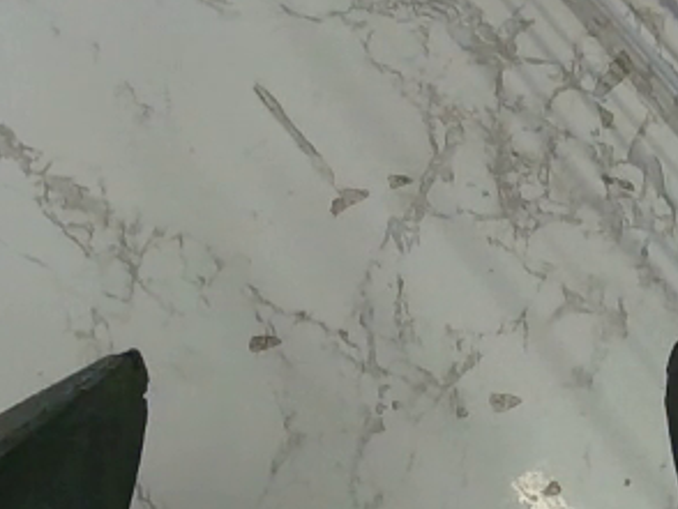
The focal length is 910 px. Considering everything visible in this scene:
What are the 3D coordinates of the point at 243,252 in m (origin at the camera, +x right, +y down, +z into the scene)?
(-0.033, -0.001, 0.321)

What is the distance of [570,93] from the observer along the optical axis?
360 millimetres

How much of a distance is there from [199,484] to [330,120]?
0.14 m

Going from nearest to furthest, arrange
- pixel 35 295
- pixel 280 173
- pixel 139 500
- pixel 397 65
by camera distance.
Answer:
pixel 139 500, pixel 35 295, pixel 280 173, pixel 397 65

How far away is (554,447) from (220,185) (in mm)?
150

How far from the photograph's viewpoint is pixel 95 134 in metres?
0.33

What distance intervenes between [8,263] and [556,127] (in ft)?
0.68

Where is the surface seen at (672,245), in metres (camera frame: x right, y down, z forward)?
(0.129, -0.004, 0.340)

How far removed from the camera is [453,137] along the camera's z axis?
1.138ft

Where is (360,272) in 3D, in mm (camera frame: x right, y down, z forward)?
(8, 7, 323)

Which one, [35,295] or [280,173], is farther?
[280,173]

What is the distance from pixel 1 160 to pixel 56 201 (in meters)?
0.03

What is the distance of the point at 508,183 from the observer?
342 millimetres

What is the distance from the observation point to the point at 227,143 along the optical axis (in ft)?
1.10

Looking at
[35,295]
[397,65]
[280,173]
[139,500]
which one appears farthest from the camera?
[397,65]

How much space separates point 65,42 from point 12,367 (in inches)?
4.87

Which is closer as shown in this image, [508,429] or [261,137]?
[508,429]

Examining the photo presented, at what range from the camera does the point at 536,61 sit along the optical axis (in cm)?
36.4

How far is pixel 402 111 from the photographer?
0.35 metres

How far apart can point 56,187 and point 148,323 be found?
0.06m

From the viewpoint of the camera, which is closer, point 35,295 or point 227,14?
point 35,295

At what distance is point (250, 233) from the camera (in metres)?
0.32

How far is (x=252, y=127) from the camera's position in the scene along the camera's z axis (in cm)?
34.0
